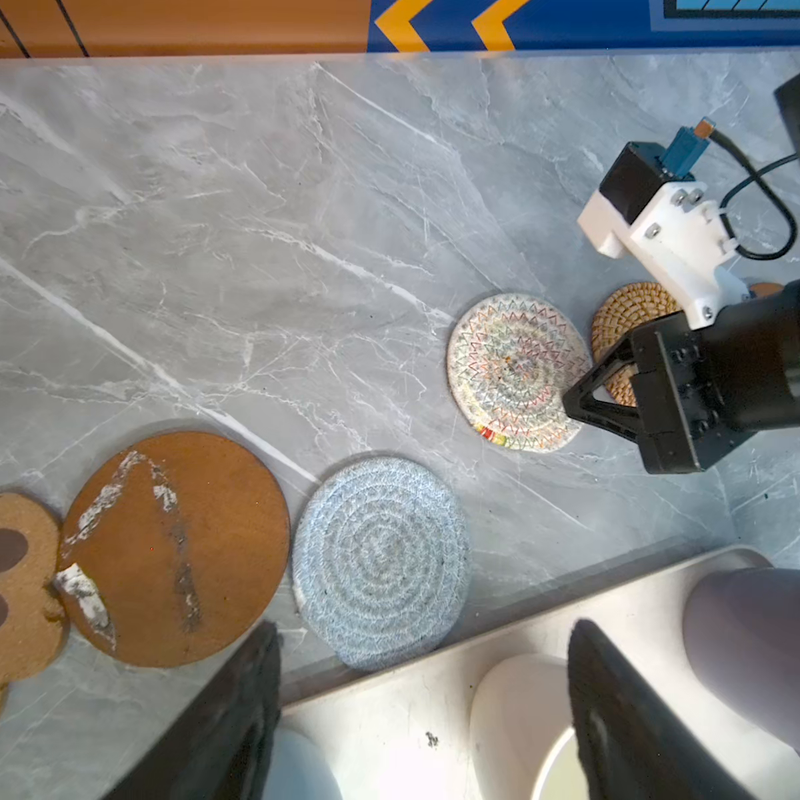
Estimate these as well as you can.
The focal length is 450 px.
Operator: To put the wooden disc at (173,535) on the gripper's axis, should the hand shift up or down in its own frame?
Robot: down
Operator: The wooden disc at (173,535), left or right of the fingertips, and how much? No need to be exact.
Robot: left 0.13 m
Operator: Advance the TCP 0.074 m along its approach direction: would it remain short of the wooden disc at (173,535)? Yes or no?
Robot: yes
